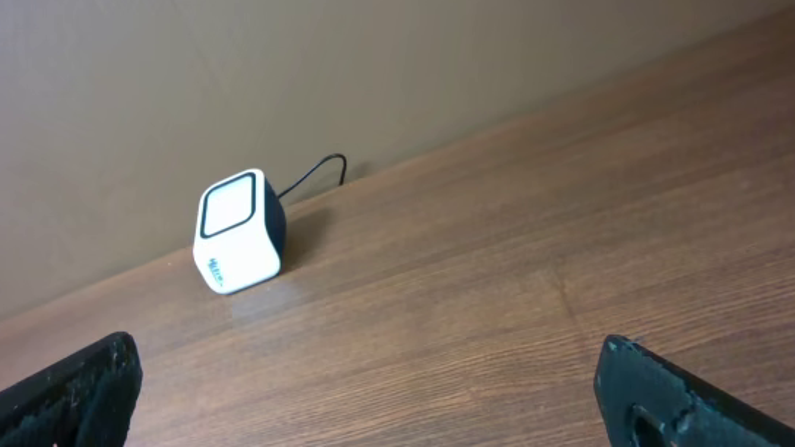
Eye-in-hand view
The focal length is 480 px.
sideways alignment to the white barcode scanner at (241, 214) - 0.142 m left
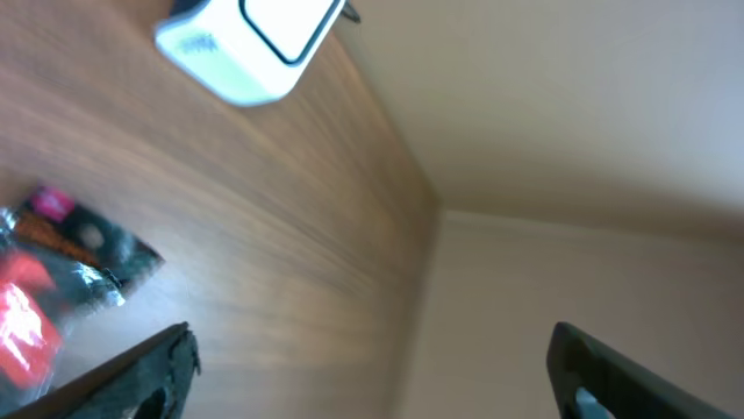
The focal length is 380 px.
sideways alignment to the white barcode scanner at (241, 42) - 0.089 m left
